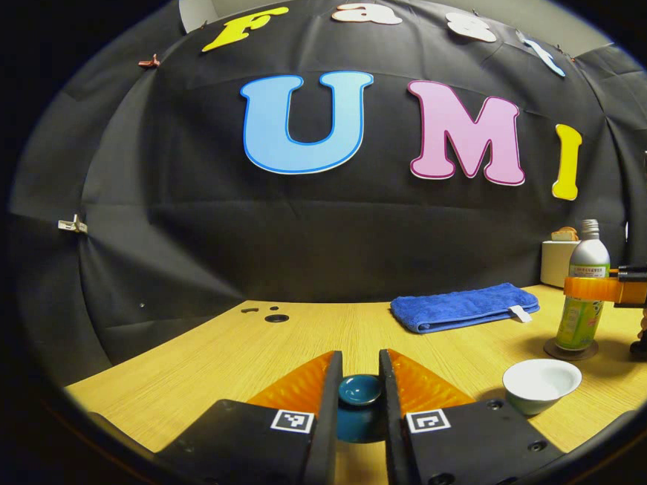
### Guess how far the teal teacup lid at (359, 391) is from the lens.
Around 10.3 centimetres.

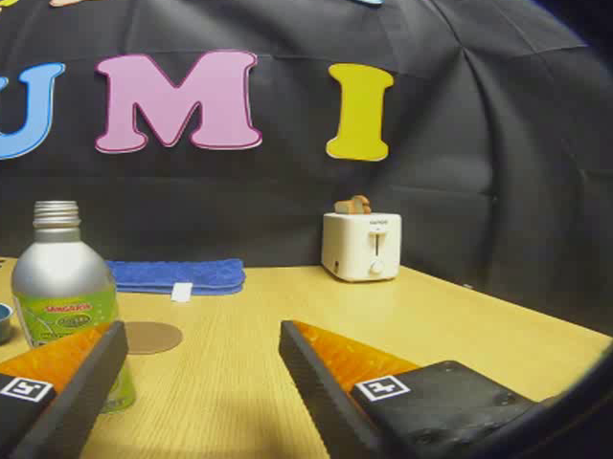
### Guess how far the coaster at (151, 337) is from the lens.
Around 30.8 centimetres.

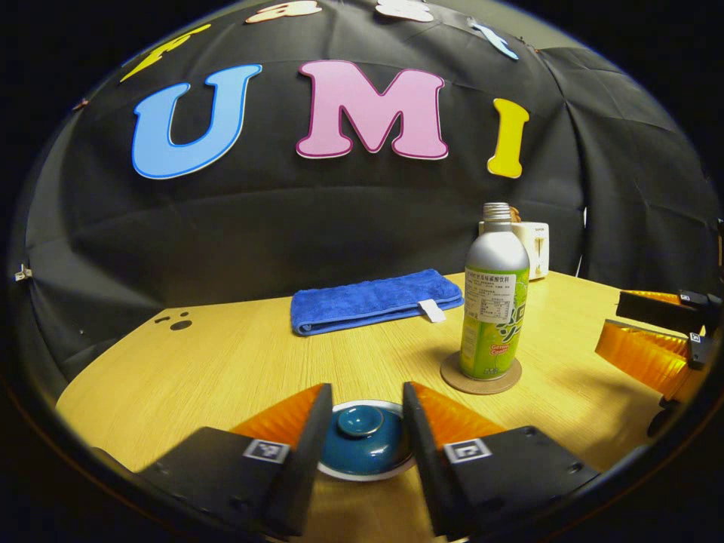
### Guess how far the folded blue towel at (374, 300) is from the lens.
Around 46.8 centimetres.

